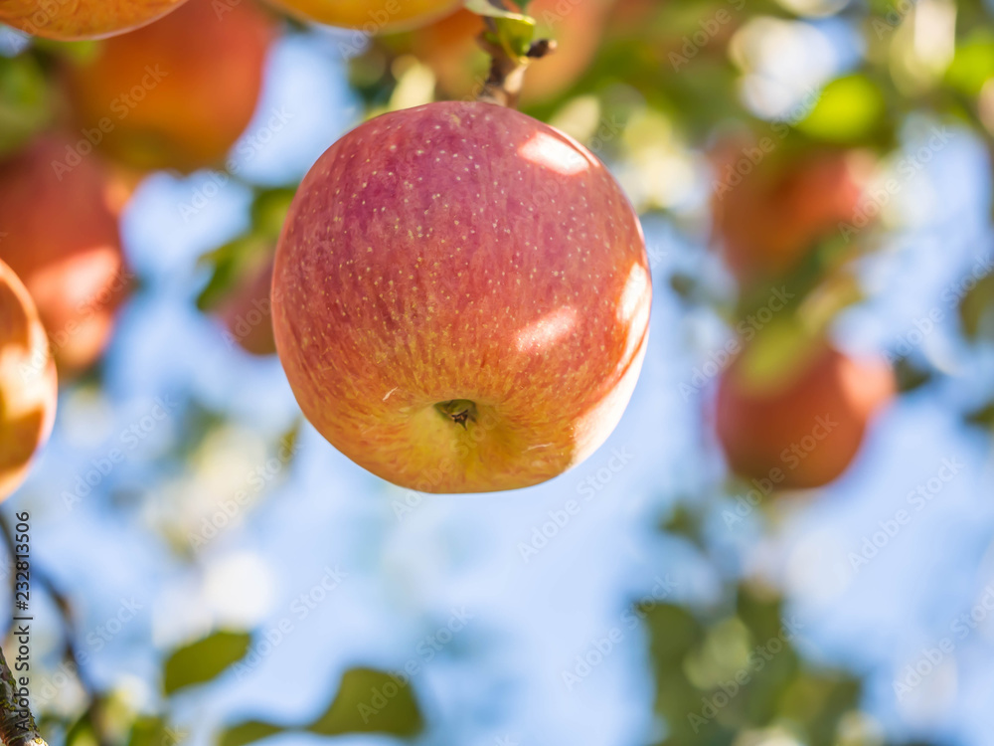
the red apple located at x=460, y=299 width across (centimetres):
8
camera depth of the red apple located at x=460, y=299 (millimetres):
332
